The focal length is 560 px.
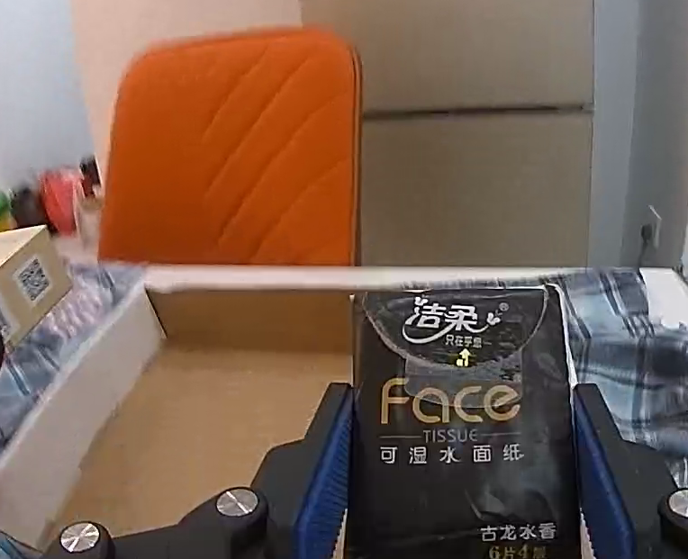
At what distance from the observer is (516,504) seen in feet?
0.31

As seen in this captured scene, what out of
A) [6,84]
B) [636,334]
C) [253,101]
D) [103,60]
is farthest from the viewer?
[6,84]

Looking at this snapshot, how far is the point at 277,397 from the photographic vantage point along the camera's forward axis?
28.5 cm

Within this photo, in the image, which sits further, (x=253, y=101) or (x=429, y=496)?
(x=253, y=101)

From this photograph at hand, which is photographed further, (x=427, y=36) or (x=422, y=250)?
(x=422, y=250)

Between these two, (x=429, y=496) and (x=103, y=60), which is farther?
(x=103, y=60)

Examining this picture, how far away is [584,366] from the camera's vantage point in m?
0.27

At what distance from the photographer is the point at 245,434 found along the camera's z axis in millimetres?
263

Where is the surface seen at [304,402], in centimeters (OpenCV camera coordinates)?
(-2.1, 6.3, 27.8)

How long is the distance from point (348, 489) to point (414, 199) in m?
0.95

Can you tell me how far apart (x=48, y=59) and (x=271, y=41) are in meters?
2.92

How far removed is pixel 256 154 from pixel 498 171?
619mm

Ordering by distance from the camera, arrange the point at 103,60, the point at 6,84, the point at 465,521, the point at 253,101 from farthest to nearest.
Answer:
the point at 6,84, the point at 103,60, the point at 253,101, the point at 465,521

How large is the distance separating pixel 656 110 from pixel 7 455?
1.38m

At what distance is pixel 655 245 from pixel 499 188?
1.736 feet

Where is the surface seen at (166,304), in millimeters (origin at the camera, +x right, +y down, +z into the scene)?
(-109, 16, 325)

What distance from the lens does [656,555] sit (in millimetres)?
62

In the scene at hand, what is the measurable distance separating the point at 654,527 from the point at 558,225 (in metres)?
1.00

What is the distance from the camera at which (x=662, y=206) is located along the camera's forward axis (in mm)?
1149

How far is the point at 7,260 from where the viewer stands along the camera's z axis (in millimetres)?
137

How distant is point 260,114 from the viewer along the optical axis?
45.9 centimetres

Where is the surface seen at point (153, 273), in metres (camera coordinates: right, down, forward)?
(-0.162, -0.004, 0.448)

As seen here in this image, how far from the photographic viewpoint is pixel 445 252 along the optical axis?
3.520 feet
